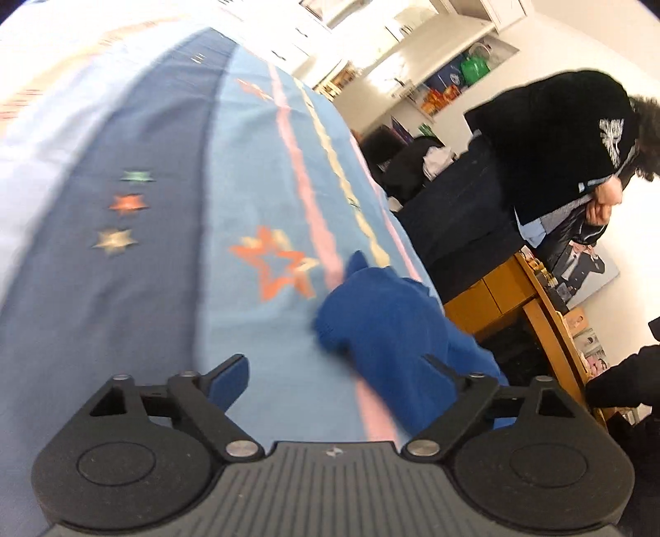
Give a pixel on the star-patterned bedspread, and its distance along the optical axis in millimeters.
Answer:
(173, 256), 233 millimeters

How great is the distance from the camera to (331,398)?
277 millimetres

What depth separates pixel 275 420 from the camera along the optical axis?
0.715 ft

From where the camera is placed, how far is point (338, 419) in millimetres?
267

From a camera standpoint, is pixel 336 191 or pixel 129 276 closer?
pixel 129 276

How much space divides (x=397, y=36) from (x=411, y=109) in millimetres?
2870

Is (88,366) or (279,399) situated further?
(279,399)

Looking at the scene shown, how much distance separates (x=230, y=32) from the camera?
1460 mm

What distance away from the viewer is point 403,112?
2203 millimetres

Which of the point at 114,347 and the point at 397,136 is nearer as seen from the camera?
the point at 114,347

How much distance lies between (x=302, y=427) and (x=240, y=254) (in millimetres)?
174

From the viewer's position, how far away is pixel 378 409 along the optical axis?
0.32 m

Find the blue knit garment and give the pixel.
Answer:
(384, 326)

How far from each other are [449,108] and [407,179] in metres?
1.17

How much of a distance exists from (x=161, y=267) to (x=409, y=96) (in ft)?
8.66

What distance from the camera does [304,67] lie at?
191.5cm

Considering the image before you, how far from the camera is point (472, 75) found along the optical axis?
6.150 ft

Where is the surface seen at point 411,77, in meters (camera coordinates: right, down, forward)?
(0.632, -1.690, 2.034)

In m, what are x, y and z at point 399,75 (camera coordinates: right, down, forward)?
(0.566, -1.789, 2.147)
